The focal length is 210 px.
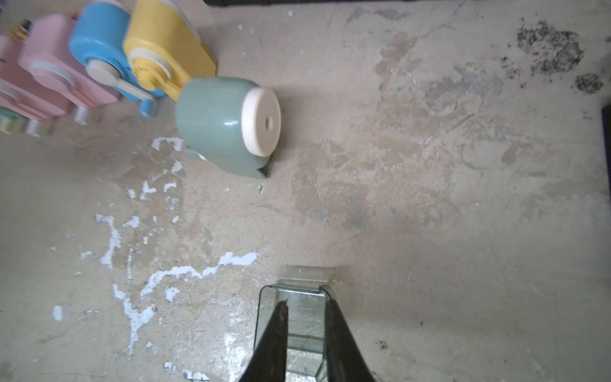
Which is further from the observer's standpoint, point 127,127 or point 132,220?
point 127,127

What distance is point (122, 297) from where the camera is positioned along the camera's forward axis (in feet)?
0.726

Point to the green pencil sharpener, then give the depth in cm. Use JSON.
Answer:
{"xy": [224, 122], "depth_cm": 15.1}

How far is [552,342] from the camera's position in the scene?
14.3 centimetres

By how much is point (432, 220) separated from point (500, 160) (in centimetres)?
7.4

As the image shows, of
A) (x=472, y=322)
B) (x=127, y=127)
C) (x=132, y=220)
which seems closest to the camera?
(x=472, y=322)

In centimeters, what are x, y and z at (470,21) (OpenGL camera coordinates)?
(17.3, 16.3, -22.2)

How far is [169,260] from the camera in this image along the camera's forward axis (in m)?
0.221

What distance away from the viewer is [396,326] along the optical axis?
0.164m

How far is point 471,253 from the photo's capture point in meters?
0.167

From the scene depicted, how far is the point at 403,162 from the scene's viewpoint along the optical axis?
0.197 m

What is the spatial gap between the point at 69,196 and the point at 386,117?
0.397m

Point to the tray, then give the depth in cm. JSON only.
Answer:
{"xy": [294, 298], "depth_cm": 18.6}

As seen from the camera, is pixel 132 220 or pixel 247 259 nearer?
pixel 247 259

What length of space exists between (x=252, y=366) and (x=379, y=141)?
0.635ft

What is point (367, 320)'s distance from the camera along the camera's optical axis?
17.0 cm

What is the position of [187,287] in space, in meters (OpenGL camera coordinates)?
(-0.113, -0.089, -0.209)

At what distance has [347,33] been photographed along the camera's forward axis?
0.252 metres

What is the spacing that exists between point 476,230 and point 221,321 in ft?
0.750
